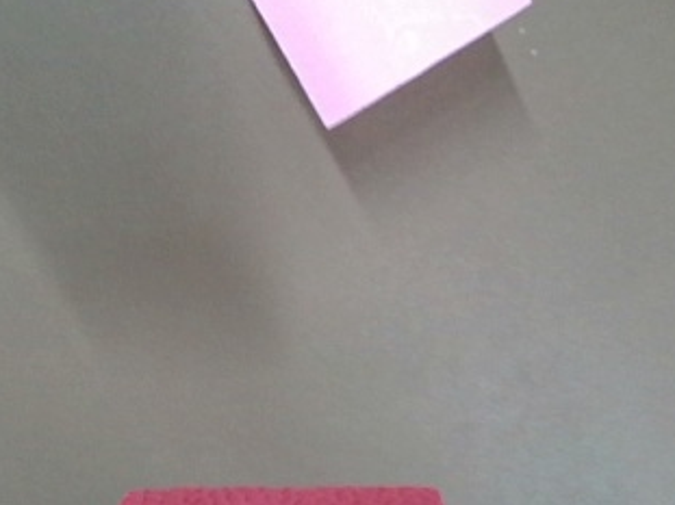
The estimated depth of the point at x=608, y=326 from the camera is 0.30 m.
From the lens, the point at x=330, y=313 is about 0.30 m away.
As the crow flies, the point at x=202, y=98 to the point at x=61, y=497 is 0.16 m.
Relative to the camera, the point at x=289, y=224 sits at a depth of 0.29 m.
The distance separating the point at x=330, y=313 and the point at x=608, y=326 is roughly 0.10 m.
